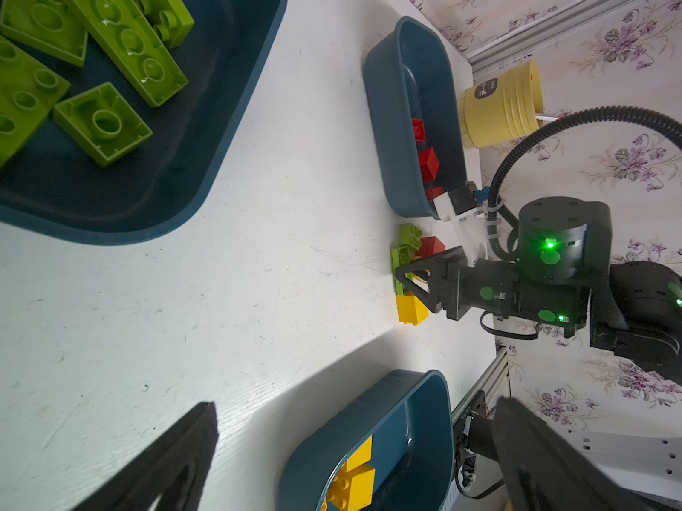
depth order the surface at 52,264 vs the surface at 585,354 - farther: The surface at 585,354.
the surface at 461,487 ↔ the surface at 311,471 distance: 43.8 centimetres.
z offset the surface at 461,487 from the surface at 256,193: 25.4 centimetres.
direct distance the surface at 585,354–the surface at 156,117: 92.7 centimetres.
